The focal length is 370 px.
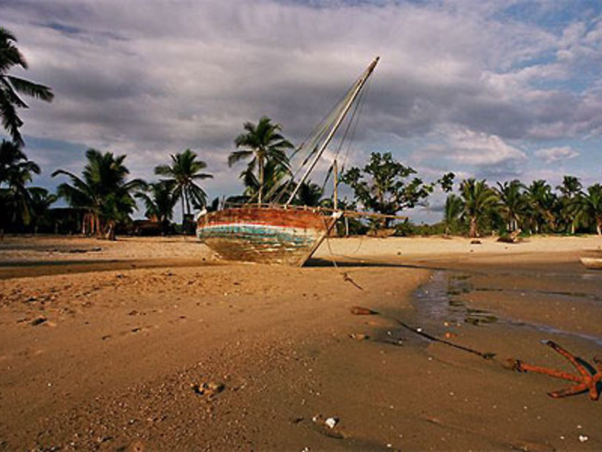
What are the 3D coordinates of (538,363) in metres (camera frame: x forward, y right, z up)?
(4.25, 2.73, -1.58)

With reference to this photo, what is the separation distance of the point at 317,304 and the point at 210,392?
4.06 meters

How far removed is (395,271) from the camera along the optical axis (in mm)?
14115

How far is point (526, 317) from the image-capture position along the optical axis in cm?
679

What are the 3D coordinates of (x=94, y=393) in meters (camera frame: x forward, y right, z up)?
(3.16, -1.72, -1.39)

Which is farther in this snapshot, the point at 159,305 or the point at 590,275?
the point at 590,275

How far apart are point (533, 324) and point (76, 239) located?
30828 millimetres

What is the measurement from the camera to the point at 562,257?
889 inches

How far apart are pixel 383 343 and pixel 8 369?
13.3ft

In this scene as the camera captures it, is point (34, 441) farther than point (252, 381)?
No

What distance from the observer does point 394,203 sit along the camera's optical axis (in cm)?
4552

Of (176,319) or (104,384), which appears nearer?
(104,384)

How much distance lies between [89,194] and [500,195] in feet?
167

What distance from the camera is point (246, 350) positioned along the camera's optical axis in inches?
170

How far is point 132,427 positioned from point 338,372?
195 centimetres

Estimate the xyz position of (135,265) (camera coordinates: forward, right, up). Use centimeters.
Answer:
(1347, -588, -142)

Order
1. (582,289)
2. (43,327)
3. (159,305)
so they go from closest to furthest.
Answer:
(43,327)
(159,305)
(582,289)

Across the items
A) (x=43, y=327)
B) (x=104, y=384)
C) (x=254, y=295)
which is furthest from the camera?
(x=254, y=295)

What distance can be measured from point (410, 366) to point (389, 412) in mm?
1149

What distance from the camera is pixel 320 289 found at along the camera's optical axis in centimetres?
894

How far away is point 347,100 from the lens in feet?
49.1

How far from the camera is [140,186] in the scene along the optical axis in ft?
115

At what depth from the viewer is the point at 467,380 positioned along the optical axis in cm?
368
